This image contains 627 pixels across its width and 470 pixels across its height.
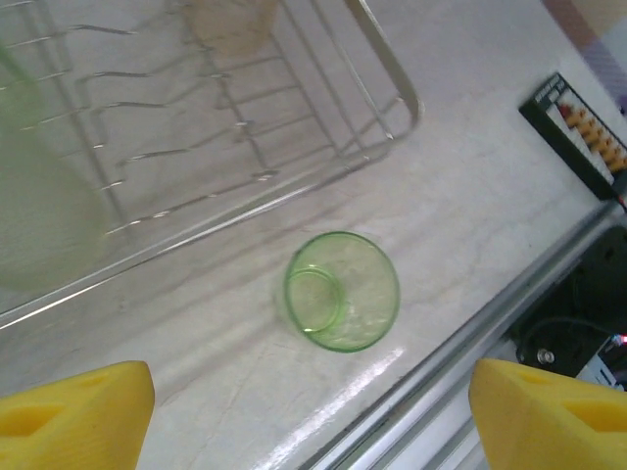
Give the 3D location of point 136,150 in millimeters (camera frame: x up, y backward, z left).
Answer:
(67, -296, 132)

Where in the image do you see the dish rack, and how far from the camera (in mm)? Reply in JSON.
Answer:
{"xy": [397, 94], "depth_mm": 382}

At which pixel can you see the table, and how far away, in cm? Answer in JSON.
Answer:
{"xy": [470, 146], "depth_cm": 39.2}

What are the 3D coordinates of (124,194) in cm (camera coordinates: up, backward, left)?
(3.1, -28.5, 13.6)

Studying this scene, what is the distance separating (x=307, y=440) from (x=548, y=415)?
0.246 m

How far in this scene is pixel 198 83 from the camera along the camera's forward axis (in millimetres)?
324

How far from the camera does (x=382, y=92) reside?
378mm

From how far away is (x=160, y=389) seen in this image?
0.851ft

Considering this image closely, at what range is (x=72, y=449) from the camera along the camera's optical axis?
0.063 meters

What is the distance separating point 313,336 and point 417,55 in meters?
0.309

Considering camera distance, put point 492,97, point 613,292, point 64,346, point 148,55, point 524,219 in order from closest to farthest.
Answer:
1. point 64,346
2. point 148,55
3. point 613,292
4. point 524,219
5. point 492,97

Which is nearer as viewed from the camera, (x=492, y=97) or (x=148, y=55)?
(x=148, y=55)

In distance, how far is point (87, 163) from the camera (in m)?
0.284

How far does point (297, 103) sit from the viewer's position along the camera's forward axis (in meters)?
0.347

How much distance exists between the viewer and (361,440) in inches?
11.30

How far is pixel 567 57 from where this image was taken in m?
0.474

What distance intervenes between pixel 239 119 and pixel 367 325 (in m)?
0.202

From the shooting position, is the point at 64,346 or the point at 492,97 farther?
the point at 492,97

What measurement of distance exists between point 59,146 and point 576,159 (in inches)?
19.51
